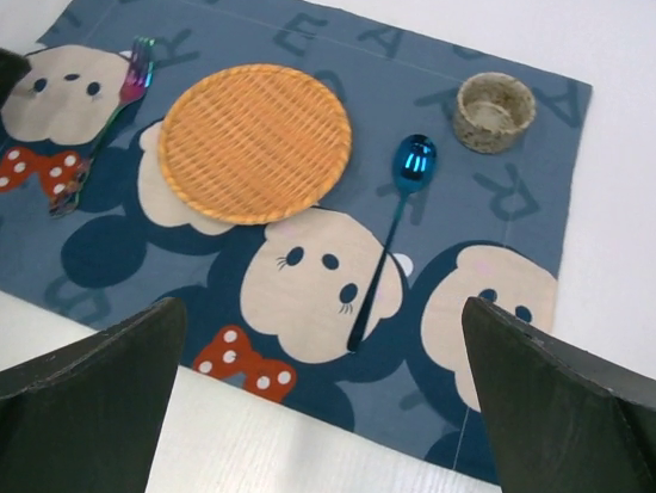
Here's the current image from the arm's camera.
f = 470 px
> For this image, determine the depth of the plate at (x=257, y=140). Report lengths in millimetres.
451 millimeters.
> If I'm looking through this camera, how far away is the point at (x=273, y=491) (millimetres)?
336 millimeters.
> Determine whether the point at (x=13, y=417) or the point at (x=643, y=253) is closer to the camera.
The point at (x=13, y=417).
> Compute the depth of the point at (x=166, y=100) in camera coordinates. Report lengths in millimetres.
475 millimeters.
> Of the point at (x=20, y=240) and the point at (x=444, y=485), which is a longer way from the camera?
The point at (x=20, y=240).
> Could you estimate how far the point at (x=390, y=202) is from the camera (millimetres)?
429 millimeters.
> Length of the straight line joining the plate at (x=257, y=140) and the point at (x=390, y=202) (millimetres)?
142 millimeters.
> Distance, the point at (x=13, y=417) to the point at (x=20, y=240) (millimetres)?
412 millimeters.
